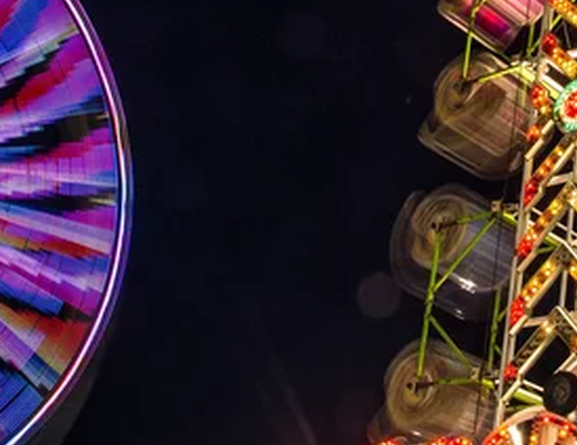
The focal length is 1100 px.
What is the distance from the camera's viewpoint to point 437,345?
45.2ft

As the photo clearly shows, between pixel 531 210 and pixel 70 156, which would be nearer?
pixel 531 210

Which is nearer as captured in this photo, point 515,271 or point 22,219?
point 515,271

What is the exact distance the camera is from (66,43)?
15.8 meters

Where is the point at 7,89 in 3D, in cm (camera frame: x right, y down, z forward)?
(-391, -187, 1562)

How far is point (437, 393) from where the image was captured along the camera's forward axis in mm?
13390

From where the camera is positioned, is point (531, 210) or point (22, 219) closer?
point (531, 210)

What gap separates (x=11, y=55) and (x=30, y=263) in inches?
114

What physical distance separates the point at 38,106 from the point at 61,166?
91cm

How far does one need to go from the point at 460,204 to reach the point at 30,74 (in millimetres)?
6437

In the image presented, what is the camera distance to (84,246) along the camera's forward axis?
1551cm

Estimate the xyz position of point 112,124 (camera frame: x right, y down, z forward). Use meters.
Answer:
(-2.50, -1.40, 15.83)

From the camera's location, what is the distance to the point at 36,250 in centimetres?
1549

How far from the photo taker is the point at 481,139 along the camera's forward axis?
13.6 m

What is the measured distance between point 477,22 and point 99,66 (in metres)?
5.43

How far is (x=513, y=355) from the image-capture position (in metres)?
11.6

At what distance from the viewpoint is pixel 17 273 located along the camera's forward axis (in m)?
15.4

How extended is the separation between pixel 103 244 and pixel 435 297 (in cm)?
467

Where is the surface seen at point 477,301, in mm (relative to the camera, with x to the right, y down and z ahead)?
(2473, 1028, 14393)

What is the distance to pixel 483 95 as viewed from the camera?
1345 centimetres

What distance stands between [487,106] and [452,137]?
0.59 meters
